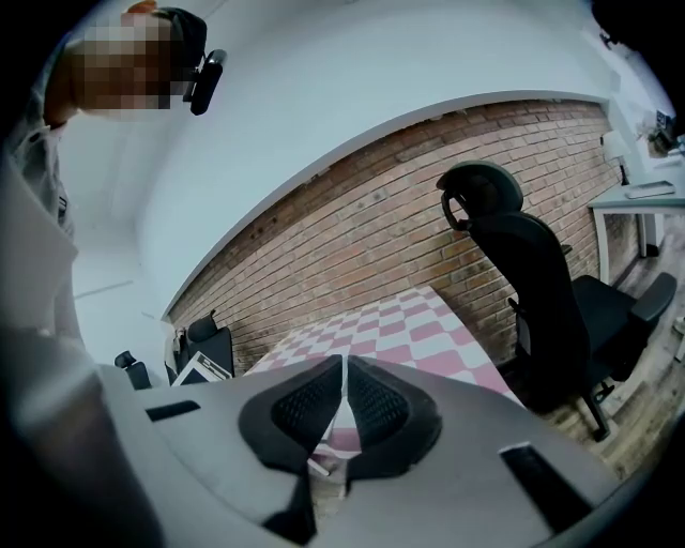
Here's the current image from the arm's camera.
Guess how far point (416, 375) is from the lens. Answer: Point (416, 375) is at a depth of 0.076 meters.
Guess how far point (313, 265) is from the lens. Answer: Point (313, 265) is at a depth of 0.825 meters.
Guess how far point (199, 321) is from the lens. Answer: Point (199, 321) is at a depth of 0.912 meters.
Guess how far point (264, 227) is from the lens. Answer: Point (264, 227) is at a depth of 0.862 meters.
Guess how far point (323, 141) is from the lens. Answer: Point (323, 141) is at a depth of 0.562 meters.
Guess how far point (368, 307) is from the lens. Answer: Point (368, 307) is at a depth of 0.746 meters.
